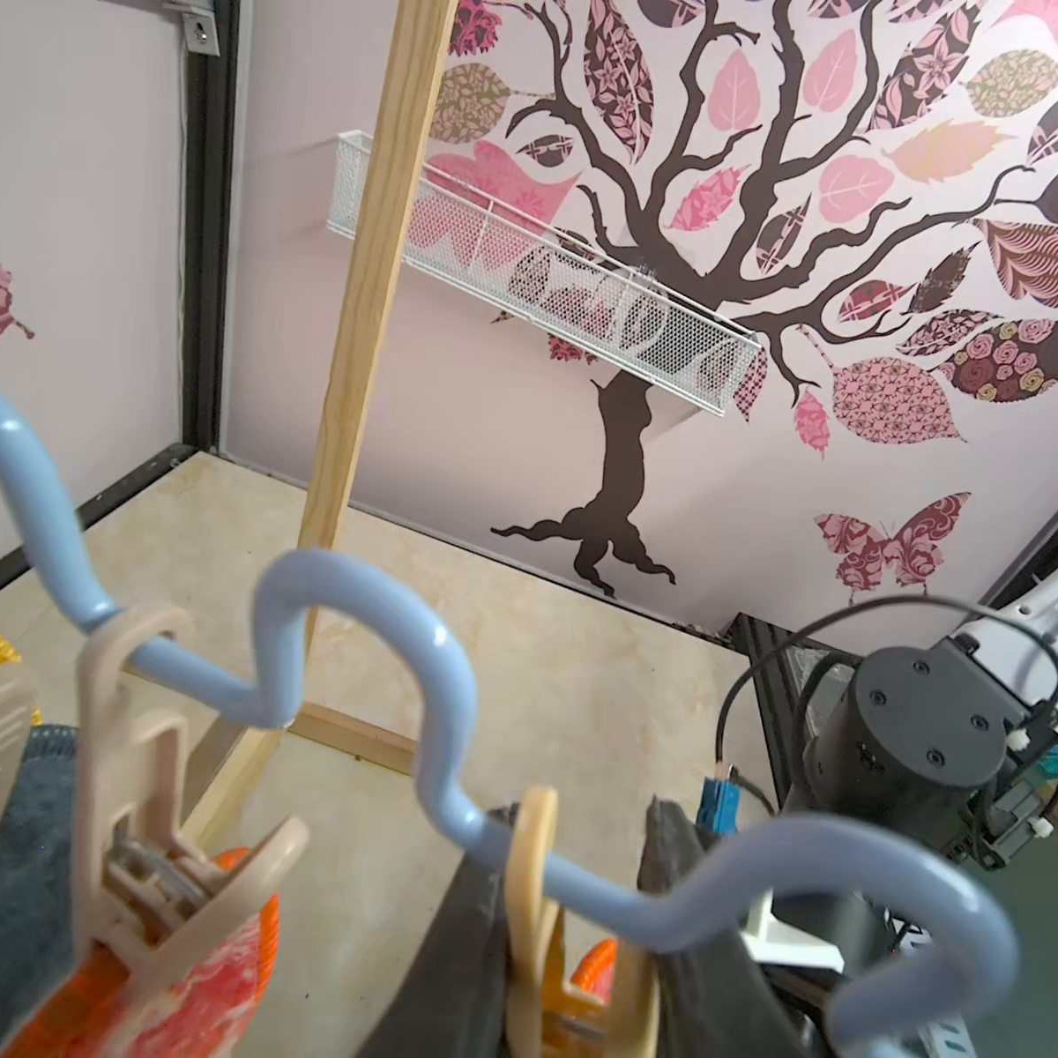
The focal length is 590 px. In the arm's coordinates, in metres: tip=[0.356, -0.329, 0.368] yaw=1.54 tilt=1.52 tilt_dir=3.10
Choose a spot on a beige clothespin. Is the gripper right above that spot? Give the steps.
Beige clothespin: at (533, 897)
Going straight down, the gripper lands: below the picture
Error right in the picture ~ -0.010 m
Error up in the picture ~ -0.016 m (as if seen from straight overhead; perspective puts the point's pixel above the landing spot)
Picture right, in the arm's axes = (cos(yaw), sin(yaw)) = (cos(1.54), sin(1.54)) = (0.031, 1.000)
Picture up, in the arm's axes = (-sin(yaw), cos(yaw)) = (-1.000, 0.031)
Move = error right * picture right + error up * picture up = -0.010 * (0.031, 1.000) + (-0.016) * (-1.000, 0.031) = (0.016, -0.010) m
Target = tip + move = (0.356, -0.329) + (0.016, -0.010) = (0.372, -0.339) m
Length of the move = sqrt(0.016**2 + (-0.010)**2) = 0.019 m
Lined up (within 0.02 m)? 0.019 < 0.02, so yes
